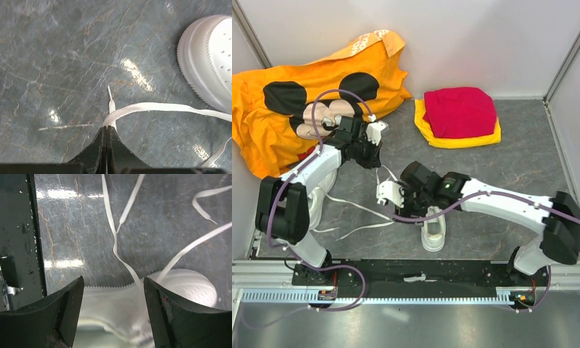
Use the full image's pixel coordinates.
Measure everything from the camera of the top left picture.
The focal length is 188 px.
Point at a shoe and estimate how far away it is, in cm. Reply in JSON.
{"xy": [229, 59], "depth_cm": 19.6}
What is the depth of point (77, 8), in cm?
21.3
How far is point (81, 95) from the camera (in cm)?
23.0
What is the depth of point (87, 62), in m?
0.23
